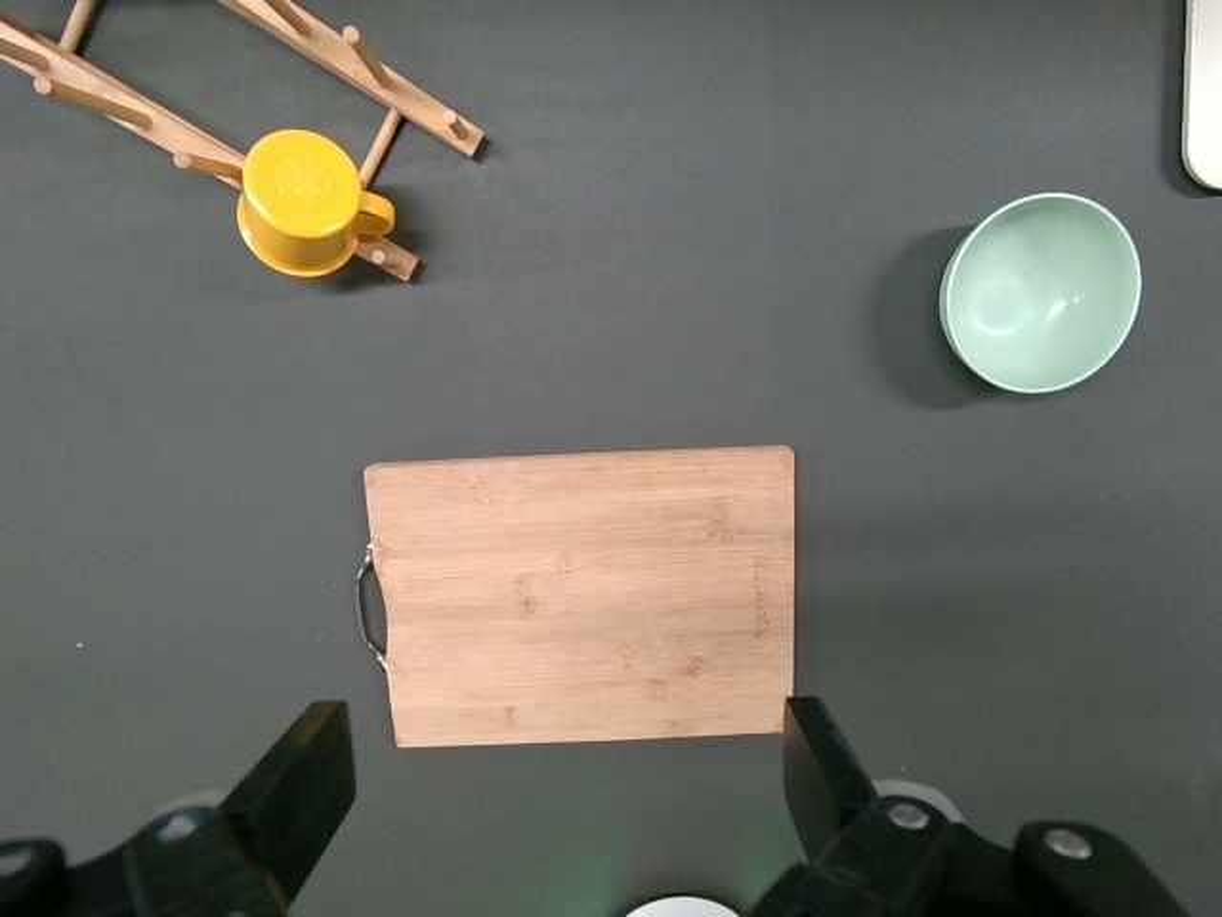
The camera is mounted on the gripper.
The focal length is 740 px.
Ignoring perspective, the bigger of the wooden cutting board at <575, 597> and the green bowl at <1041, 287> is the wooden cutting board.
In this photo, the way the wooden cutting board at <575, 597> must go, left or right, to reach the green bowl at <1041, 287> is right.
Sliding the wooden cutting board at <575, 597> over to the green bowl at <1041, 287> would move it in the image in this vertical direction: up.
